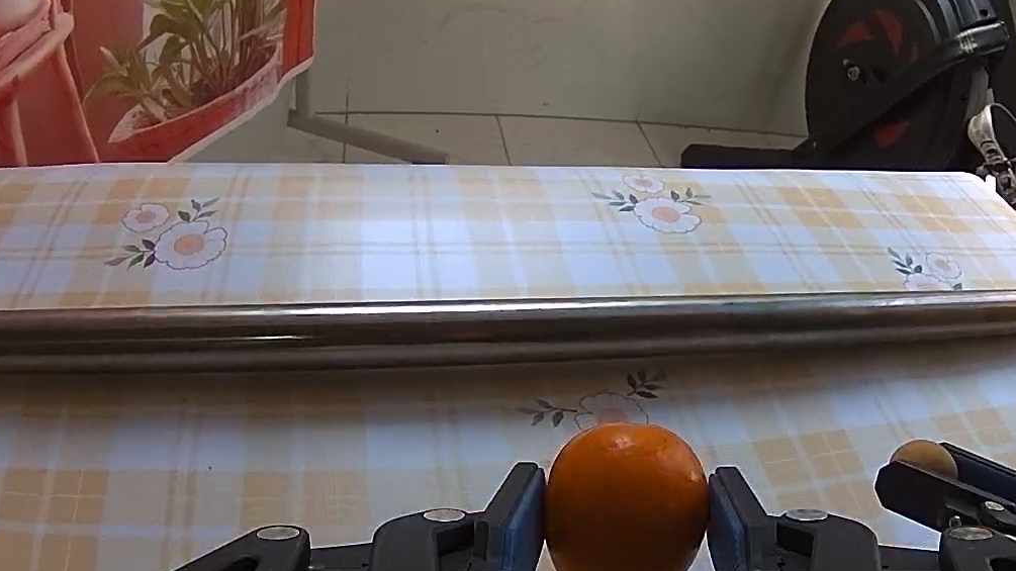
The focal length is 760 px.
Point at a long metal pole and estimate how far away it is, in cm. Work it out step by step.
Position in the image: (453, 334)
Endpoints: (527, 300), (528, 362)
Size in the image = √((528 − 527)² + (362 − 300)²) = 62 px
Physical size ≈ 2.6 cm
Distance from the camera = focal length × physical size / size in the image = 760 × 2.6 / 62 = 31.9 cm
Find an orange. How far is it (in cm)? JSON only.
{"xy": [627, 488], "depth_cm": 13.0}
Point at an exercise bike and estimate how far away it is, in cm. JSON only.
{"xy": [919, 78], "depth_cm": 108.7}
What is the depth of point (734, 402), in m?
0.335
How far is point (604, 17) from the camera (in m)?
1.367
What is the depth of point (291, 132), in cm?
112.9
